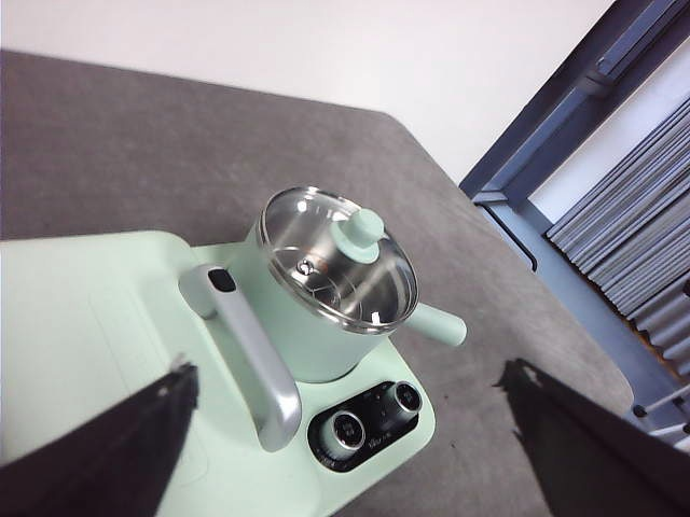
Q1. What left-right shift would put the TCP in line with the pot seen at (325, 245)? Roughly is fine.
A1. 1 in left

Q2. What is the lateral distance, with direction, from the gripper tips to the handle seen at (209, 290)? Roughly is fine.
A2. 4 in left

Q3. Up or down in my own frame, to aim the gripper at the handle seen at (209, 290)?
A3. down

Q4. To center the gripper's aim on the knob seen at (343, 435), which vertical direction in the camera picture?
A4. down

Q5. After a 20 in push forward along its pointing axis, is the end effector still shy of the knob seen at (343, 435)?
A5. no

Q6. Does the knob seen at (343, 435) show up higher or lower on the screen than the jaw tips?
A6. lower

